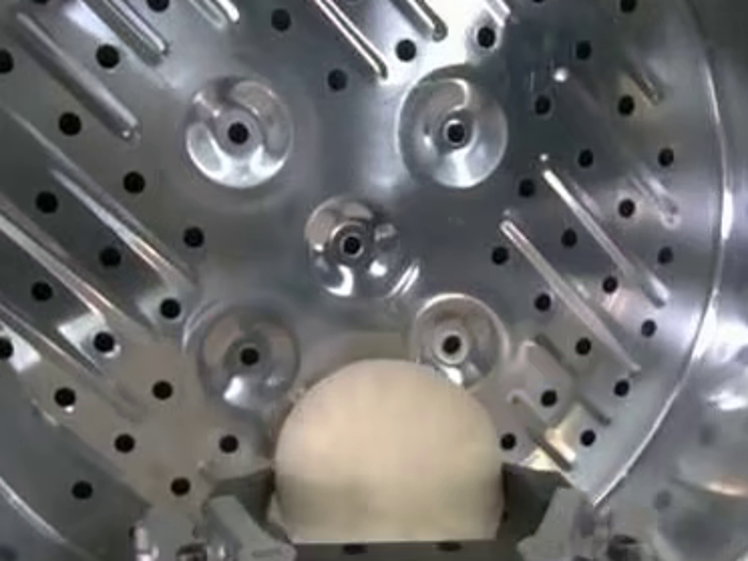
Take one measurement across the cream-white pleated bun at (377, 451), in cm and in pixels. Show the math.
True span ≈ 7.8 cm
Edges: (276, 451), (497, 451)
Span in pixels = 497 - 276 = 221 px
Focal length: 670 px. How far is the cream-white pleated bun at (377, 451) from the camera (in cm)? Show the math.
Depth = focal length * true span / span in pixels = 670 * 7.8 / 221 = 23.6 cm
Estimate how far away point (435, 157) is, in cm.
22.4
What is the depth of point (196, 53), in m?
0.204
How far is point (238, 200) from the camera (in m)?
0.216
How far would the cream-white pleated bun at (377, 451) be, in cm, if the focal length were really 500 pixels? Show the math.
Depth = focal length * true span / span in pixels = 500 * 7.8 / 221 = 17.6 cm
